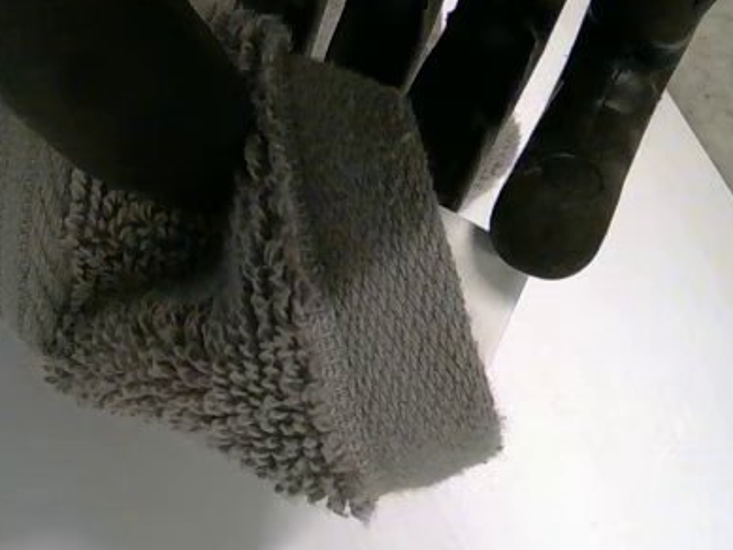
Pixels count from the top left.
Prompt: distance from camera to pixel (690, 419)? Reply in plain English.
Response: Relative to the camera, pixel (690, 419) sits at a depth of 38.7 cm.

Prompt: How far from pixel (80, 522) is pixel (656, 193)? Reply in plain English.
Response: Between pixel (656, 193) and pixel (80, 522), the distance is 46.9 cm.

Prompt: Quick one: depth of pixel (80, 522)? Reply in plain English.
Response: The camera depth at pixel (80, 522) is 15.5 cm.

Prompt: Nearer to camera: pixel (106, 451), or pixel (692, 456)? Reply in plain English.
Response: Of pixel (692, 456) and pixel (106, 451), the one nearer the lens is pixel (106, 451).

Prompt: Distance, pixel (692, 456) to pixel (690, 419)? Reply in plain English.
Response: Measured point to point, pixel (692, 456) and pixel (690, 419) are 2.5 cm apart.

